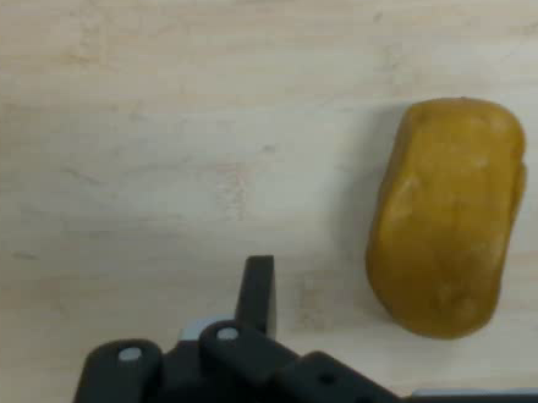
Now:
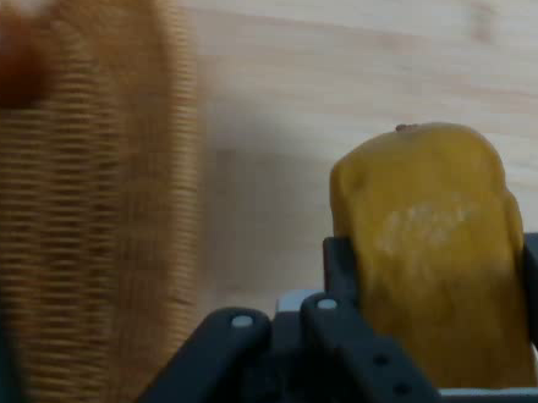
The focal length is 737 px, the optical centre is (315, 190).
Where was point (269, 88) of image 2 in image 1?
out of view
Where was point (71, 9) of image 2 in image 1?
out of view
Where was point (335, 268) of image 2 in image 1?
moved
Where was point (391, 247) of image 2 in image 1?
moved
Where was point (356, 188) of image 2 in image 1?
moved
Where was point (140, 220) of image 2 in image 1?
out of view
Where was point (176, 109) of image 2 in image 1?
out of view
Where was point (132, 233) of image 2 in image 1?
out of view
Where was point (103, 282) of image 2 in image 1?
out of view
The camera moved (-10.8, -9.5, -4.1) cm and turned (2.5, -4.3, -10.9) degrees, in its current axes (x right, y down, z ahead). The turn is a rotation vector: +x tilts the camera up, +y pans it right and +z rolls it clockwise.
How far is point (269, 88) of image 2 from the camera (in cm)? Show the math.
In image 1: out of view, so can't triangulate
Depth ≈ 37.2 cm
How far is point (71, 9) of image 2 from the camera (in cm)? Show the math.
In image 1: out of view, so can't triangulate
Depth ≈ 35.8 cm
